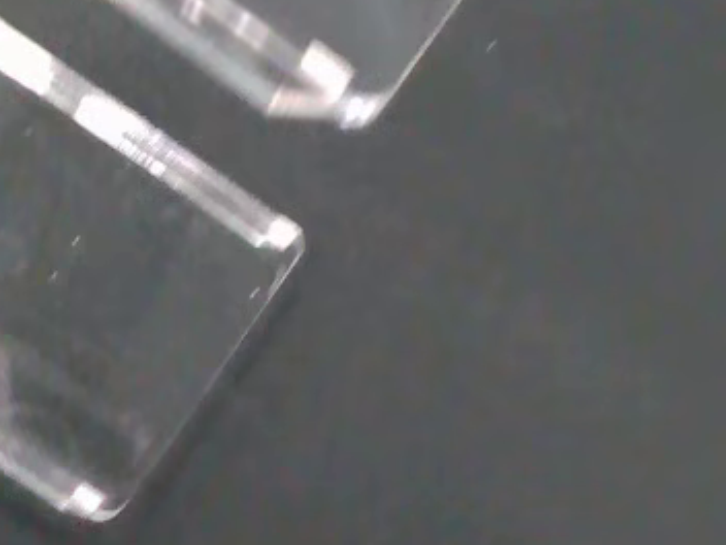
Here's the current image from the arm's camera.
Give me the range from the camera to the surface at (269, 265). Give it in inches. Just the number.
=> 13.9
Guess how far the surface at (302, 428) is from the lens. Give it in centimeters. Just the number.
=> 33.8
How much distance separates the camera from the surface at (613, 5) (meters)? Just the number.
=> 0.434
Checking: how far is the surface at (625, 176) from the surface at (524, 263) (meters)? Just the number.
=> 0.053
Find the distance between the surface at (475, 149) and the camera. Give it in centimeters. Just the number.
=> 39.2
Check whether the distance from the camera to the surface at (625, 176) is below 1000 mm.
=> yep
